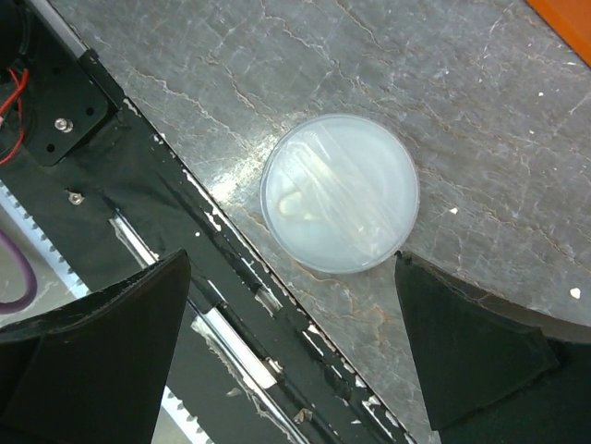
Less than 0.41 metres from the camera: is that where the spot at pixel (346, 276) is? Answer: yes
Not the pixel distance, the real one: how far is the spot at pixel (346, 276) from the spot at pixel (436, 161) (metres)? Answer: about 0.101 metres
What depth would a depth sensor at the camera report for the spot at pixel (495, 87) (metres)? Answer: about 0.243 metres
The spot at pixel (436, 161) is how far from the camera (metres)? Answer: about 0.248 metres
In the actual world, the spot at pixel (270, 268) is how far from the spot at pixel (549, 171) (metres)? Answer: about 0.203 metres
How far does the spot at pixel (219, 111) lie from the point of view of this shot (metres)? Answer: about 0.260 metres
